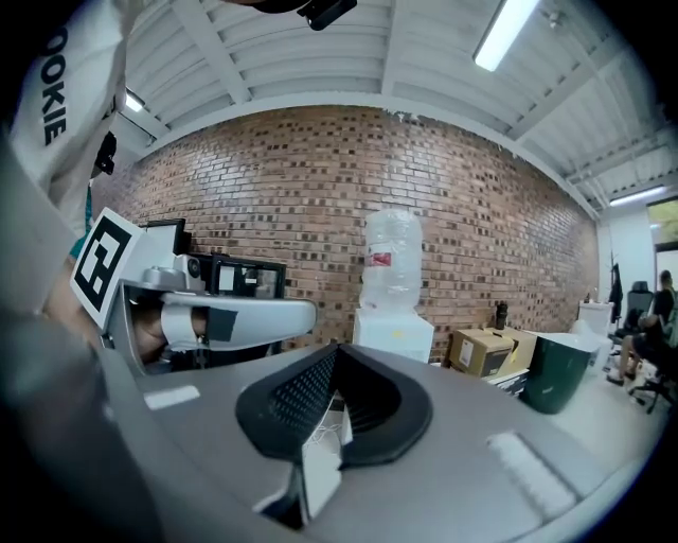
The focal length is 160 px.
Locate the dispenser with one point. <394, 332>
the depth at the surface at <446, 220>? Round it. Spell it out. ninety-seven centimetres
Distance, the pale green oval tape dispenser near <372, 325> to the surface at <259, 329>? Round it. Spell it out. not found
